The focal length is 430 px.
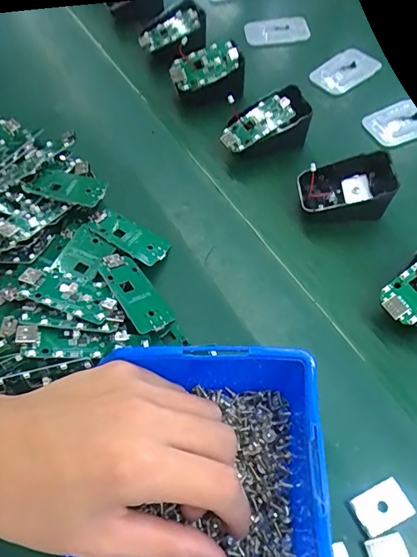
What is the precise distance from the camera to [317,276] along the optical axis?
0.319 meters

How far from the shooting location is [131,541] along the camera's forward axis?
18.8 cm

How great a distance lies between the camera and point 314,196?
33.4 cm

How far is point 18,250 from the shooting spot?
30.8 cm

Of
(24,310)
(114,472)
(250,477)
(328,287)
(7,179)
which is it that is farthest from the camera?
(7,179)

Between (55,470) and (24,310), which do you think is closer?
(55,470)

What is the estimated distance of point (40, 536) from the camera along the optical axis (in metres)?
0.185

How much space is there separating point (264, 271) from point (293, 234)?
0.160ft

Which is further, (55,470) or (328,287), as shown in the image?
(328,287)

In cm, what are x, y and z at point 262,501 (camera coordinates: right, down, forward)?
(3.0, 12.2, 23.5)

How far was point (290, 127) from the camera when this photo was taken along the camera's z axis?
35.4cm

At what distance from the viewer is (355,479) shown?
24.0 centimetres

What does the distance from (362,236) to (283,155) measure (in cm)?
9.8

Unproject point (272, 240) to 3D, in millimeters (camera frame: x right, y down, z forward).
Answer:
(50, -29, 334)

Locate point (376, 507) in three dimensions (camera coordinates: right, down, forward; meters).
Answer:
(0.089, 0.121, 0.226)

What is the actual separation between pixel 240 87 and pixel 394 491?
0.356 m

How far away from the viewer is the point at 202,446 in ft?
0.643

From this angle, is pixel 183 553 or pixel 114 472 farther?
pixel 183 553

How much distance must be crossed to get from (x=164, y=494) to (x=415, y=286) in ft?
0.656

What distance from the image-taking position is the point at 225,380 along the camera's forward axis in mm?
253

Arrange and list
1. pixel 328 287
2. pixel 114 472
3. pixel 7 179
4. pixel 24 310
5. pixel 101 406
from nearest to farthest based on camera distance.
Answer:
pixel 114 472
pixel 101 406
pixel 24 310
pixel 328 287
pixel 7 179

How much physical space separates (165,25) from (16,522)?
0.442 meters

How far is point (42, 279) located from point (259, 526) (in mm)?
197
